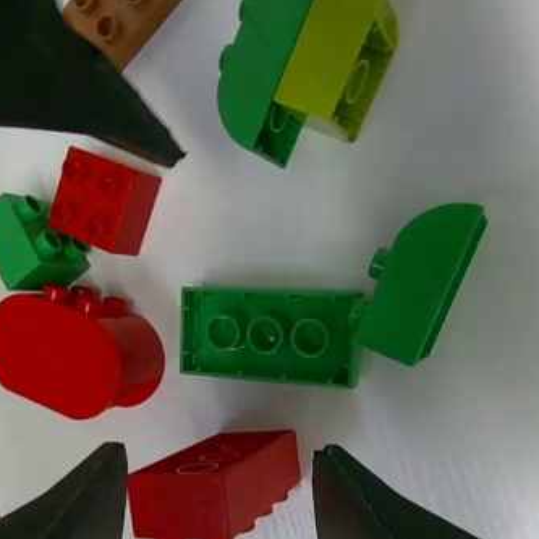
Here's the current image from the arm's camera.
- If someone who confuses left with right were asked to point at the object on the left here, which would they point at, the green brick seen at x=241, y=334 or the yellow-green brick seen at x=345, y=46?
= the yellow-green brick
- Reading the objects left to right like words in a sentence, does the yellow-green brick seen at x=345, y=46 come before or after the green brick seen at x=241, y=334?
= after
